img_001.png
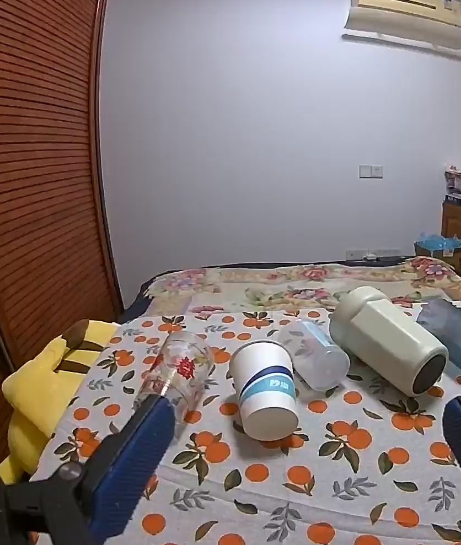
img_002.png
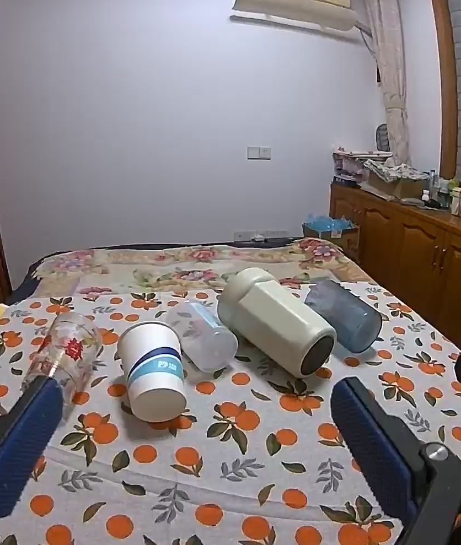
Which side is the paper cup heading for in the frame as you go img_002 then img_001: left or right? right
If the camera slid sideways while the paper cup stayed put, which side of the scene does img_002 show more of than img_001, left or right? right
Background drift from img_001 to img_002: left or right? left
